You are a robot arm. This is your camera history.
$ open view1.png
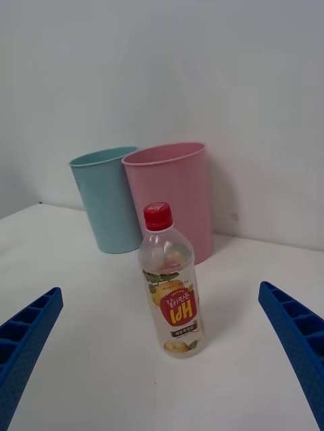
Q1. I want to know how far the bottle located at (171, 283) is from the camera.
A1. 0.303 meters

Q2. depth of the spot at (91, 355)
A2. 0.382 meters

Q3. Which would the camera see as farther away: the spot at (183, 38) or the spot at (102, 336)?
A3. the spot at (183, 38)

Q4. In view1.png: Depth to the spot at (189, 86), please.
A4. 0.524 meters

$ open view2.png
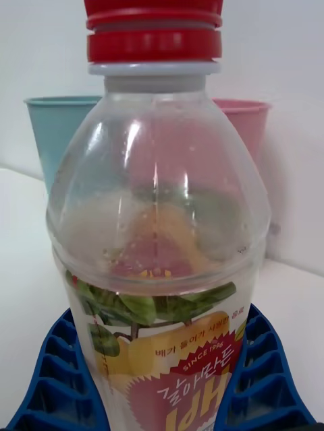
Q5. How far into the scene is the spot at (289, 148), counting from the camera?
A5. 0.336 meters

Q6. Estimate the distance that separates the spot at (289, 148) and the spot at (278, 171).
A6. 0.033 meters

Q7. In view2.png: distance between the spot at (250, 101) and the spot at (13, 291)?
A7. 0.385 meters

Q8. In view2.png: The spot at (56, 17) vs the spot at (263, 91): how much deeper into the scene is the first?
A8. 0.148 meters

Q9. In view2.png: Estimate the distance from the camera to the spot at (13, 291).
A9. 0.344 meters

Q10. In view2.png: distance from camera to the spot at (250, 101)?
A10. 0.321 meters

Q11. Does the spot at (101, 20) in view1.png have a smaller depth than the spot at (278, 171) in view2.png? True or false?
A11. false

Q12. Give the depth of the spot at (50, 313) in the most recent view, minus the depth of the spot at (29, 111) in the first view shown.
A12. -0.573 meters

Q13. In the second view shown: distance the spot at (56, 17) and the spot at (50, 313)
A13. 0.513 meters

